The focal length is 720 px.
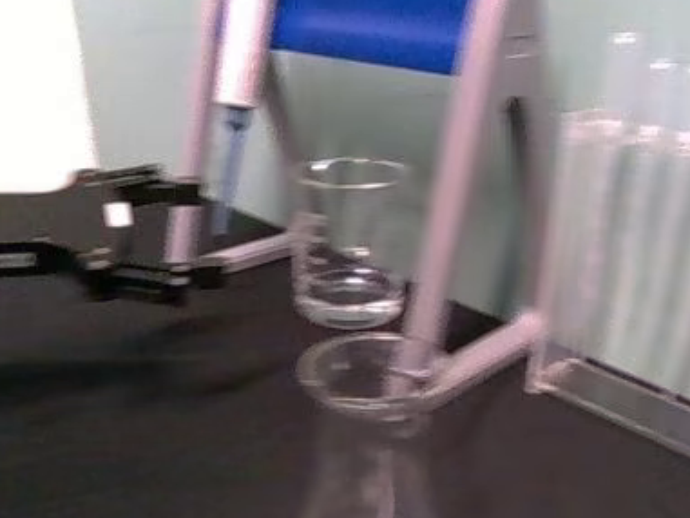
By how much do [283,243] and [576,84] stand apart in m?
0.332

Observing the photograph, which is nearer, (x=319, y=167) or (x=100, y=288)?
(x=100, y=288)

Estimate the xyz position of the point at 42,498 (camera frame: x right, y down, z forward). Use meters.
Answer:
(-0.160, 0.127, 0.378)

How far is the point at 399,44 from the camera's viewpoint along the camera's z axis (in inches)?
18.12

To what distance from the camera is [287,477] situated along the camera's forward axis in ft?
1.286

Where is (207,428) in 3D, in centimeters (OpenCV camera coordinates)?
(-8.4, 10.4, 43.6)

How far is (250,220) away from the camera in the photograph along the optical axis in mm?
815

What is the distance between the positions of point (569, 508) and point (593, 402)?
107mm

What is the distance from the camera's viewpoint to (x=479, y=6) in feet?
1.335

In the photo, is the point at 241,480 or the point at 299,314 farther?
the point at 299,314

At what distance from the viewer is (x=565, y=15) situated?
0.482 metres

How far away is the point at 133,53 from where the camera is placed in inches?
37.86

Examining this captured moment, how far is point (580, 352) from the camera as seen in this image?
0.499m

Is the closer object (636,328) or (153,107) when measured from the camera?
(636,328)

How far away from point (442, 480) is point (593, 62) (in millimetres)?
290

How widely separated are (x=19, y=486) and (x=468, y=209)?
0.296 m

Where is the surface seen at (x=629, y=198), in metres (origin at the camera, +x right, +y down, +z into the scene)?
(0.189, -0.040, 0.467)

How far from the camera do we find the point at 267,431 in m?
0.432

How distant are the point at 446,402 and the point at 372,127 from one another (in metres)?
0.288

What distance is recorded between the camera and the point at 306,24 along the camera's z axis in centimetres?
52.2

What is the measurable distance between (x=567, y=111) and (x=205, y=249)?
0.348 metres

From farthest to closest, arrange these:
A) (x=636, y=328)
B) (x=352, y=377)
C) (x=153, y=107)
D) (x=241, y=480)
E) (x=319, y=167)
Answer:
(x=153, y=107), (x=319, y=167), (x=636, y=328), (x=241, y=480), (x=352, y=377)

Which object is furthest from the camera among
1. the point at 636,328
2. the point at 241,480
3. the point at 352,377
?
the point at 636,328
